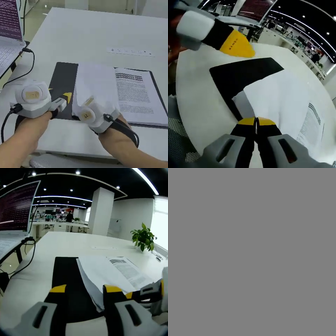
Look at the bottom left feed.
(1) Farther one, pixel (105, 224) or the potted plant seen at (144, 238)?
Solution: pixel (105, 224)
(2) How far away from the viewer does pixel (105, 245) sit?
Solution: 70.7 cm
(3) Given pixel (82, 307) and pixel (62, 203), return the one closer to the camera.
Solution: pixel (82, 307)
